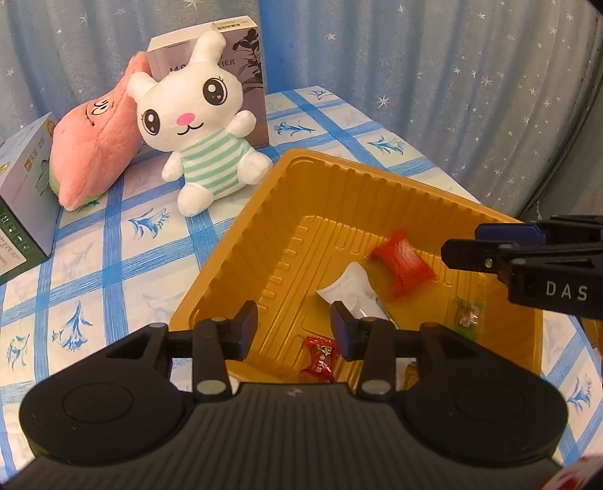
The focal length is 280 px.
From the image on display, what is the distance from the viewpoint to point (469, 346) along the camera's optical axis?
0.071m

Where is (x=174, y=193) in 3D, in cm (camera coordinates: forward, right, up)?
(33.9, -15.6, 5.9)

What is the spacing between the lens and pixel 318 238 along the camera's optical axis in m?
0.286

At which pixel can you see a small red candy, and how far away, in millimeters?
(320, 357), 197 millimeters

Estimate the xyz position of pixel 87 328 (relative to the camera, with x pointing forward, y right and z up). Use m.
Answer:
(0.224, -0.216, -0.093)

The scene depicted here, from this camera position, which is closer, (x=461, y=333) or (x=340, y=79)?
(x=461, y=333)

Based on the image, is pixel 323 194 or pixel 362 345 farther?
pixel 323 194

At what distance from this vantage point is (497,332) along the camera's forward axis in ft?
0.651

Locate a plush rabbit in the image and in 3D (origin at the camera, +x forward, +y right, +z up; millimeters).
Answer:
(203,124), at (255, -91, 114)

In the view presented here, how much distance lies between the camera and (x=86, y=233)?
0.992ft

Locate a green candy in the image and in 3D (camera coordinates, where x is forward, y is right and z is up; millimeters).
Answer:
[467, 313], at (215, 158, -68)

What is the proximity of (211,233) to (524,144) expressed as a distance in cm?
109.7

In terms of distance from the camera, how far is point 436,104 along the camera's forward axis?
589 mm

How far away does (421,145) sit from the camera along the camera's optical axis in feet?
2.254

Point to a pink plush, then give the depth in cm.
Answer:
[94,151], 27.7 cm

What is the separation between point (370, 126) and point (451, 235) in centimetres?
25.5

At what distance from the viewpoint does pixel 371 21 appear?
423 mm

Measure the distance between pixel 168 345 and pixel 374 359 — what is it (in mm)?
67

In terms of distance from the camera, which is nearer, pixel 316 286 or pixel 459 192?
pixel 316 286

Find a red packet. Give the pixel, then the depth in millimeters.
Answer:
(403,260), 239 millimeters

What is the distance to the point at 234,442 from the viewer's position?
43 mm

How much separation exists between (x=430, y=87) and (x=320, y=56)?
0.866ft

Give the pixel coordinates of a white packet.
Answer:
(350, 290)
